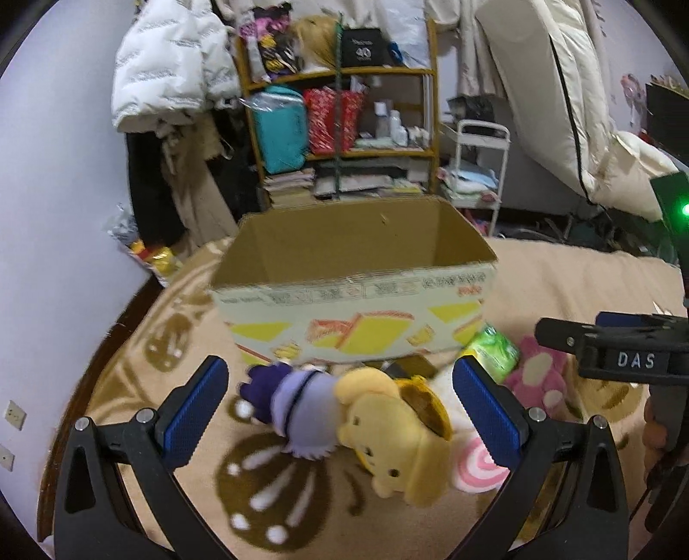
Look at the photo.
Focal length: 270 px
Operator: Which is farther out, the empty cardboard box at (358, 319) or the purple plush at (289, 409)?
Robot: empty cardboard box
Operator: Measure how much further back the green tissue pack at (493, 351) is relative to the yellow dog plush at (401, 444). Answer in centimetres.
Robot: 8.9
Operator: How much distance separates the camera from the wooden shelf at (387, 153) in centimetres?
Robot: 88.3
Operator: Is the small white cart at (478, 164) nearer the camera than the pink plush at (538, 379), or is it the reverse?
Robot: pink plush
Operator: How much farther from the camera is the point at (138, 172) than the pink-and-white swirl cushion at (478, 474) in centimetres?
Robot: 53.7
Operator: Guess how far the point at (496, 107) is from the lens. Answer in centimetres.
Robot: 83.7
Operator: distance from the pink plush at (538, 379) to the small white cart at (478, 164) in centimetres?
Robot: 106.8
